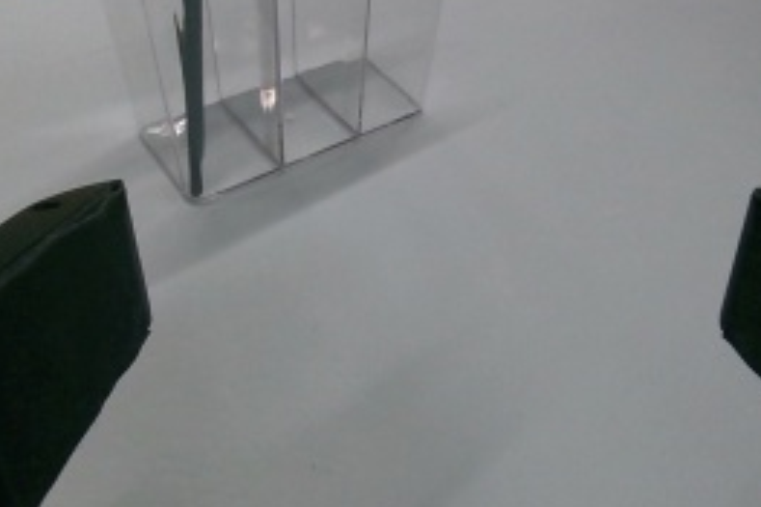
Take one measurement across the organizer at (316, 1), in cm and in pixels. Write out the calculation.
Actual size ≈ 13.0 cm
Opposite edges: (122, 62), (429, 62)
Size in the image = 429 - 122 = 307 px
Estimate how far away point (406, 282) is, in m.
0.246
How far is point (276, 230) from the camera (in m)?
0.256
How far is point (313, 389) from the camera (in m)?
0.212
